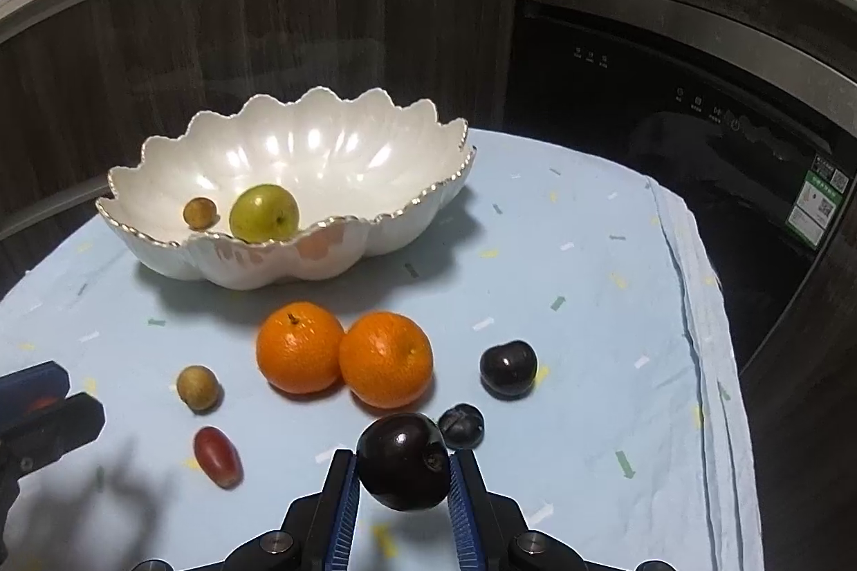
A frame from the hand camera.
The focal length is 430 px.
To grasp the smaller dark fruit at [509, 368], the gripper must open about 3 centimetres.
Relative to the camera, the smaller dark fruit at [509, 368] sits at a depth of 20 centimetres.
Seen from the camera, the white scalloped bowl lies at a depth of 36 centimetres.
